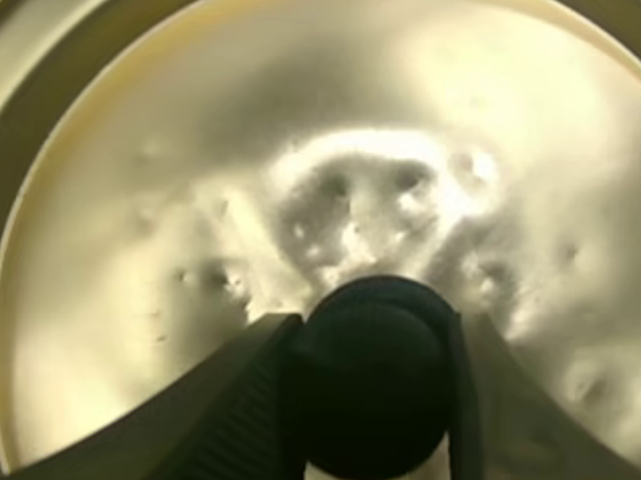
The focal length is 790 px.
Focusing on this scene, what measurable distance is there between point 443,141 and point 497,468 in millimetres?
77

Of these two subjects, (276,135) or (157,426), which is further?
(276,135)

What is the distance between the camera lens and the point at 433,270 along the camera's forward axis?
138 mm

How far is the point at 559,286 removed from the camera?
0.136m

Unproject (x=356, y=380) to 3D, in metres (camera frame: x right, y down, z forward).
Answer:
(0.006, 0.020, 0.118)

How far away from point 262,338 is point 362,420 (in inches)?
0.75

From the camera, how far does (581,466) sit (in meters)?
0.071

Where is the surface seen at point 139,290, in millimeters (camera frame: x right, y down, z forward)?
(-31, 8, 145)

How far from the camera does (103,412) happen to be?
0.146 meters

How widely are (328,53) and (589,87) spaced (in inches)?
1.85

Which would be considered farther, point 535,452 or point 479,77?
point 479,77

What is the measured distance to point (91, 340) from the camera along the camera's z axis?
146 mm

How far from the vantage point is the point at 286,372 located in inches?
4.71

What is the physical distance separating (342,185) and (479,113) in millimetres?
27

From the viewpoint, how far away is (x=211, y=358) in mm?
114

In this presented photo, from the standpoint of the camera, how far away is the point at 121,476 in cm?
7.8

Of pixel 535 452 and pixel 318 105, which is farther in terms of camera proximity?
pixel 318 105

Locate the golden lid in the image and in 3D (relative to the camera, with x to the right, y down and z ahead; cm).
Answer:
[408,133], at (1.6, -1.9, 13.8)
